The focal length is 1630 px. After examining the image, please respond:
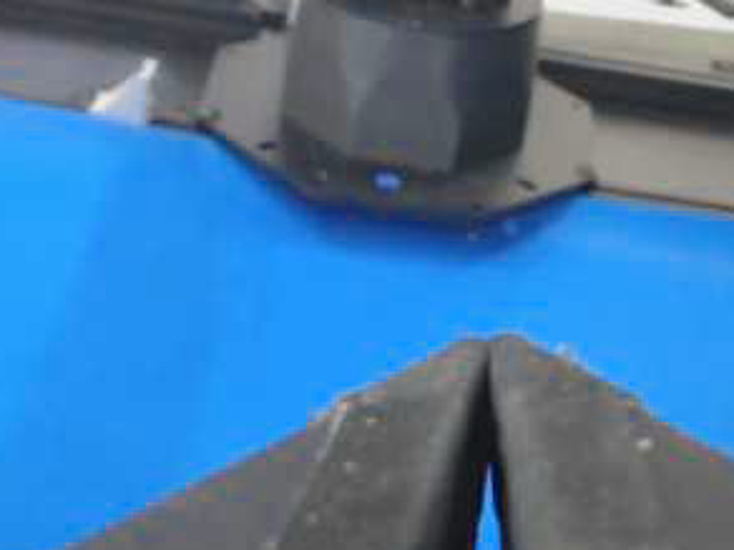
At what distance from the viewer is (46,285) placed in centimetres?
61.3

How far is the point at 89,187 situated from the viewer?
0.677m

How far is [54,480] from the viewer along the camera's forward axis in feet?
1.697

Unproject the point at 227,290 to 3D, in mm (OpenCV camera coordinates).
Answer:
(-53, 6, 629)

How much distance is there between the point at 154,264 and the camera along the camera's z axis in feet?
2.066

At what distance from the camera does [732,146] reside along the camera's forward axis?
2.788 ft

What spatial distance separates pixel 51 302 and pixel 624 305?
8.75 inches

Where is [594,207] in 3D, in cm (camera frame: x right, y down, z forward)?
(10.0, -3.0, 71.3)

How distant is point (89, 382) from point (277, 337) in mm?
77

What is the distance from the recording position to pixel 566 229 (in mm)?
693

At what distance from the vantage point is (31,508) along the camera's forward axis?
0.505 m

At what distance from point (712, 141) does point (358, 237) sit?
0.884ft

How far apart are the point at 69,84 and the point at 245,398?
0.301m

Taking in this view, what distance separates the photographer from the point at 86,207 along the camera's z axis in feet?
2.175

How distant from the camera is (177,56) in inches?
33.75

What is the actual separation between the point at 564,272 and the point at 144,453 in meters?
0.212

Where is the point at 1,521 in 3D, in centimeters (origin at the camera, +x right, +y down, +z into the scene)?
(-11.0, 7.4, 50.0)

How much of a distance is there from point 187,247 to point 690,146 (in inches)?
12.53
